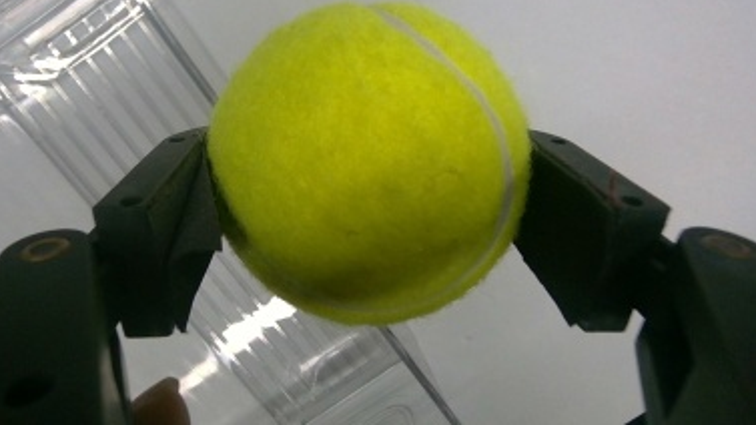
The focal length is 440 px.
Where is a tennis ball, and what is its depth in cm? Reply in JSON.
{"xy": [367, 139], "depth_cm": 7.8}
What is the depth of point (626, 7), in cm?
22.1
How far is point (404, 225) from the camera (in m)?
0.080
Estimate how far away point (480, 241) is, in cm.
8.6
